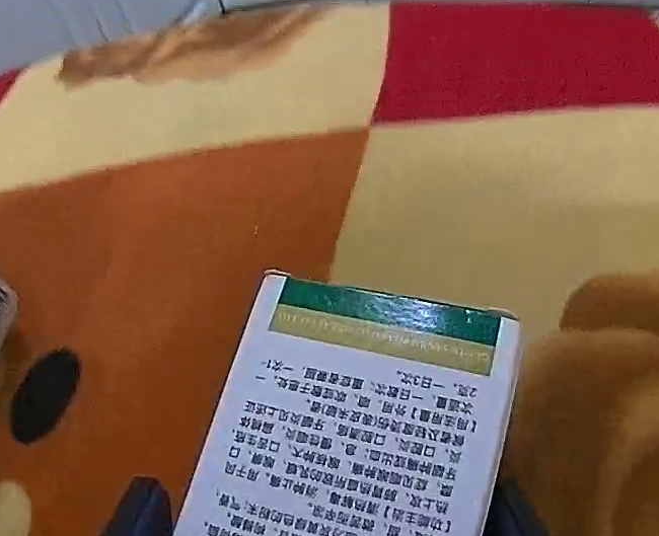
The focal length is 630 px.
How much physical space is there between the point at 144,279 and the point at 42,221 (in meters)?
0.081

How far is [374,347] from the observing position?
105 mm

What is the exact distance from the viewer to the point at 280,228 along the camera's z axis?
212 mm

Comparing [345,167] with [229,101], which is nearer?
[345,167]

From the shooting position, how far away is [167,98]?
296mm

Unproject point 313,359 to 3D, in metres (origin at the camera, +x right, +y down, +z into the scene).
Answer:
(-0.003, 0.015, 0.106)

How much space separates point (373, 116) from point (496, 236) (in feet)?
0.267

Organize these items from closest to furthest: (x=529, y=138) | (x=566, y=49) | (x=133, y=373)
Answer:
(x=133, y=373) → (x=529, y=138) → (x=566, y=49)

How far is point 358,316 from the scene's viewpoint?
0.108 metres

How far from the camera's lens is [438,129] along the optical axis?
0.226 meters

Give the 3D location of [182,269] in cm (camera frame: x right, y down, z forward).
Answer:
(-5.0, 0.0, 21.2)

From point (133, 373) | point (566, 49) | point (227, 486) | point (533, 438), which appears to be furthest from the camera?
point (566, 49)

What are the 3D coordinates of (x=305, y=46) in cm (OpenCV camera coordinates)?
(-1.1, -10.9, 29.3)

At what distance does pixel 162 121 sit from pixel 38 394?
145 millimetres

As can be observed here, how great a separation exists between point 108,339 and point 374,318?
4.87 inches

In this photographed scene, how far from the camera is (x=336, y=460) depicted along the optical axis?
0.097 metres

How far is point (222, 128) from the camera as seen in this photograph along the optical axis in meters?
0.263

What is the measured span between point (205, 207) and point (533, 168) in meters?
0.119

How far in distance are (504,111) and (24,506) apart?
21.2cm

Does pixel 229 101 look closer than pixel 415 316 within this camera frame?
No

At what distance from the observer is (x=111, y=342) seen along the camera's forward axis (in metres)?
0.198

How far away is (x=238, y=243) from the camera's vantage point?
0.696 ft

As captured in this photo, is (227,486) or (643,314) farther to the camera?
(643,314)
